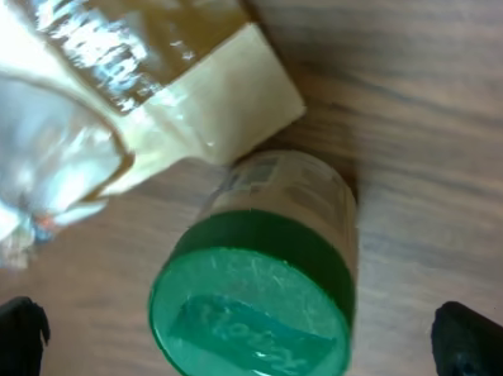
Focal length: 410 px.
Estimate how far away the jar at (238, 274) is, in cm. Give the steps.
Real size ~ 6.2 cm
Edge pixels: (159, 274), (357, 274)
Apparent size = 357 - 159 = 198 px
Distance from the camera = focal length * real size / apparent size = 410 * 6.2 / 198 = 12.8 cm
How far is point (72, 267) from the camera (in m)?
0.255
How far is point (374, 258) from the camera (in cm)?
20.2
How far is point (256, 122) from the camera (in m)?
0.176
